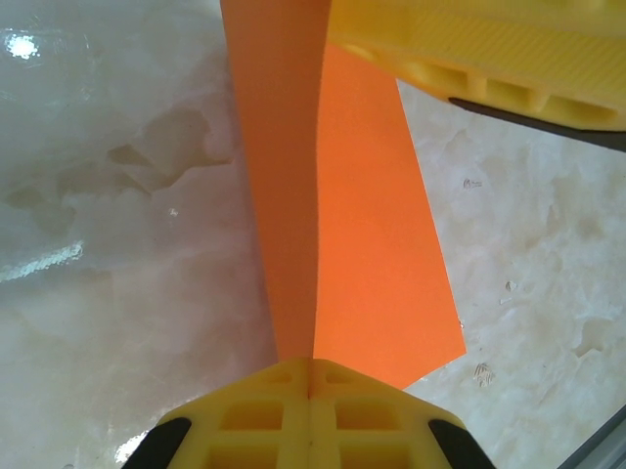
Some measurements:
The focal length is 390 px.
How far apart, point to point, are pixel x=603, y=207 and pixel x=28, y=452 in centimetres? Return JSON.
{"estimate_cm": 35.6}
What distance separates pixel x=162, y=234 from pixel x=522, y=129 in centimetres? Return JSON.
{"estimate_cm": 21.6}
If I drew a straight line from pixel x=72, y=236 to pixel x=49, y=429, how long would it be in centimetres? Return JSON.
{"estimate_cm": 7.2}
Out of pixel x=251, y=347 and pixel x=522, y=129, which one is the farther away? Return JSON.
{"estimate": "pixel x=522, y=129"}
Which one's further back, pixel x=603, y=207 or pixel x=49, y=429? Return JSON.
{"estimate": "pixel x=603, y=207"}
Tell me how far into the scene pixel x=72, y=236 sits, measured from the camera. In centimetres, please. Return JSON.
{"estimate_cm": 14.0}
How far from the camera would you say pixel x=28, y=452 is in centimetres? Return JSON.
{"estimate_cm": 13.9}
